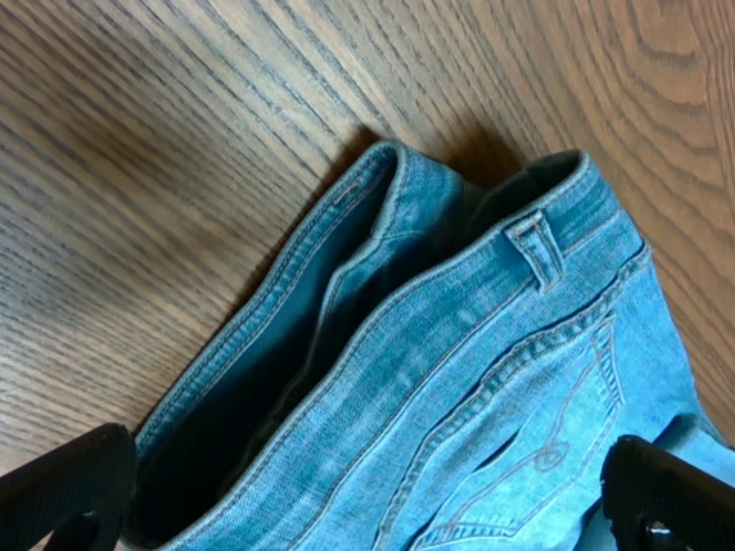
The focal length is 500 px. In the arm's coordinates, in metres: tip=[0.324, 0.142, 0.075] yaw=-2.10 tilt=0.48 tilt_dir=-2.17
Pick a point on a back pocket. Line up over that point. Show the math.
Back pocket: pixel (532, 482)
Where the gripper would land: (249, 267)
Error right in the picture ≈ 0.145 m
Error up in the picture ≈ -0.167 m
Picture right, in the arm's axes = (cos(yaw), sin(yaw)) = (cos(-2.10), sin(-2.10)) = (-0.505, -0.863)
Picture up, in the arm's axes = (-sin(yaw), cos(yaw)) = (0.863, -0.505)
Move = error right × picture right + error up × picture up = 0.145 × (-0.505, -0.863) + (-0.167) × (0.863, -0.505) = (-0.217, -0.041) m
Target = tip + move = (0.324, 0.142) + (-0.217, -0.041) = (0.107, 0.101) m
Distance to move = √((-0.217)² + (-0.041)²) = 0.221 m
Already lined up (within 0.02 m)? 0.221 ≥ 0.02, so no
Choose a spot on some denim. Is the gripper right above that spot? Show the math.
Denim: pixel (395, 414)
Where the gripper would land: (249, 267)
Error right in the picture ≈ 0.038 m
Error up in the picture ≈ -0.052 m
Picture right, in the arm's axes = (cos(yaw), sin(yaw)) = (cos(-2.10), sin(-2.10)) = (-0.505, -0.863)
Picture up, in the arm's axes = (-sin(yaw), cos(yaw)) = (0.863, -0.505)
Move = error right × picture right + error up × picture up = 0.038 × (-0.505, -0.863) + (-0.052) × (0.863, -0.505) = (-0.064, -0.007) m
Target = tip + move = (0.324, 0.142) + (-0.064, -0.007) = (0.260, 0.135) m
Distance to move = √((-0.064)² + (-0.007)²) = 0.064 m
Lined up (within 0.02 m)? 0.064 ≥ 0.02, so no
